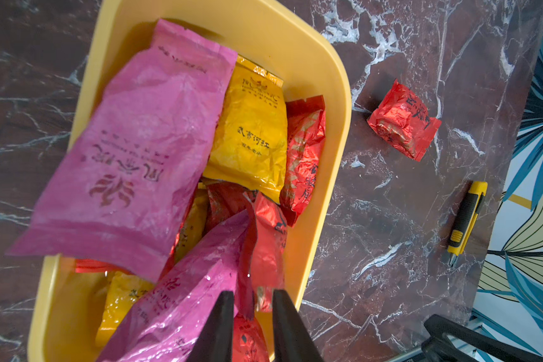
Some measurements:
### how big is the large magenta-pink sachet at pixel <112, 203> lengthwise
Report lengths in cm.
around 13.3cm

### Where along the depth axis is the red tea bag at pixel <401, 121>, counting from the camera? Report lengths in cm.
It's 24.8cm away.

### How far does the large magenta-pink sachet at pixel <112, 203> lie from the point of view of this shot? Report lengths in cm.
About 8.7cm from the camera.

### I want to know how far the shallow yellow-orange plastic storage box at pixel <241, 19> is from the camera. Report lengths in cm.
13.7cm, roughly.

